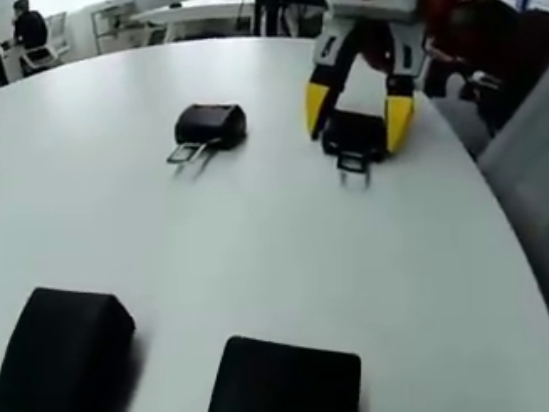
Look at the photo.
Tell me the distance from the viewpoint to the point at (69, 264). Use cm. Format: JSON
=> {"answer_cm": 18.9}
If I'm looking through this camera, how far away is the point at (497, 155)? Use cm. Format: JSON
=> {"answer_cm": 28.6}
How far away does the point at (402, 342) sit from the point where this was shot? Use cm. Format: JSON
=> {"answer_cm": 14.9}
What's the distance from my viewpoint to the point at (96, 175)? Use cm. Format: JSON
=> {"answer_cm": 27.0}
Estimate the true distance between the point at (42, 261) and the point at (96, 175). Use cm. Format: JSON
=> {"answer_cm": 9.7}
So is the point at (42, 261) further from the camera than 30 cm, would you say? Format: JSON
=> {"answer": false}
